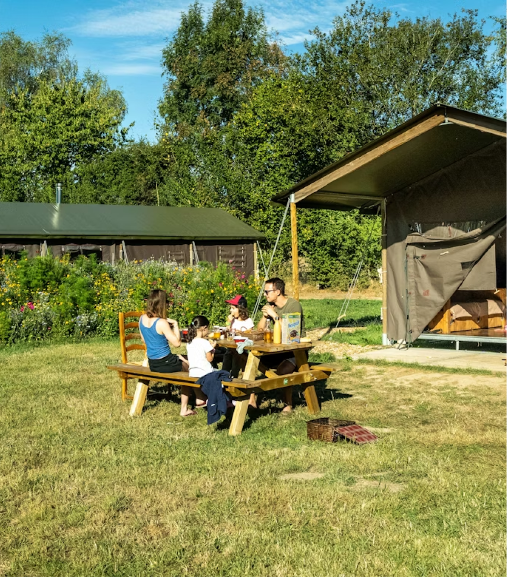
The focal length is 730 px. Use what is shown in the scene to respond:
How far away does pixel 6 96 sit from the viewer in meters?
41.6

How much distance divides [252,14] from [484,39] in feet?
53.9

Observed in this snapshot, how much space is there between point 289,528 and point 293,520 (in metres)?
0.12

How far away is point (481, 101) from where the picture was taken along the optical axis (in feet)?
98.3

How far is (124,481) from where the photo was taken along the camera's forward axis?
5.12 metres

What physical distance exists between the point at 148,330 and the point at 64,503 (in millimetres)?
2820

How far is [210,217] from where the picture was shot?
1073 inches

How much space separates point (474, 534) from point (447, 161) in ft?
27.5

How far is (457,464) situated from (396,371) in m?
4.59

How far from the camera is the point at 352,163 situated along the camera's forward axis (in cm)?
1080

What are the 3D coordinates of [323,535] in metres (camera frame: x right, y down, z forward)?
(0.39, 1.37, 4.03)

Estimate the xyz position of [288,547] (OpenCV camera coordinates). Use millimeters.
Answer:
(185, 1380, 3875)

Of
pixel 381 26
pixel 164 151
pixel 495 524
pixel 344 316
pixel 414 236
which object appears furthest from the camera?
pixel 164 151

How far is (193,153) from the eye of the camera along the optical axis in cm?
3631

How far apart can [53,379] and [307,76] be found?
24.6 meters

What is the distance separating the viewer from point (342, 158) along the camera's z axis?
1085 centimetres

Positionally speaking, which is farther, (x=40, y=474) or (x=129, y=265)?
(x=129, y=265)

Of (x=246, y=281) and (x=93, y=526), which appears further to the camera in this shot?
(x=246, y=281)

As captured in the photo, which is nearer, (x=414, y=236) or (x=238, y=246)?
(x=414, y=236)

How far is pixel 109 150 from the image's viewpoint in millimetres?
42594

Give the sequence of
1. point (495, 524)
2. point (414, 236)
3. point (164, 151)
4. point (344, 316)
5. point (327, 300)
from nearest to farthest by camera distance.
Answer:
point (495, 524)
point (414, 236)
point (344, 316)
point (327, 300)
point (164, 151)

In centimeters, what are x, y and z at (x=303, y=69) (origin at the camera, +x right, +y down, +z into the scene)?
(218, -958, 3178)
